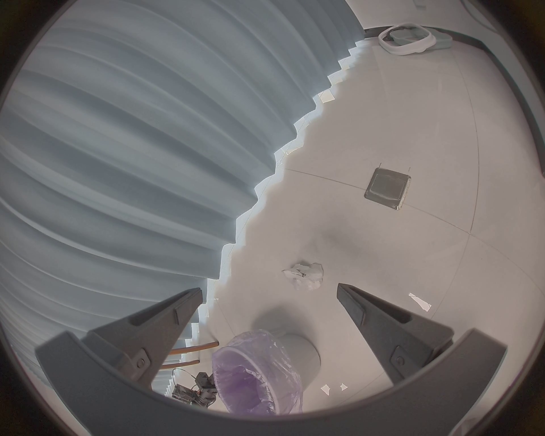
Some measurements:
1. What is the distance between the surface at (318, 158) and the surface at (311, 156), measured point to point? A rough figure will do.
4 centimetres
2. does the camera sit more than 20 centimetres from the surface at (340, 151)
Yes
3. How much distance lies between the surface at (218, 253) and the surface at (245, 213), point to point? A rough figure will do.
26 centimetres
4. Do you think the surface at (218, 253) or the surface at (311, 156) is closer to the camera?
The surface at (311, 156)
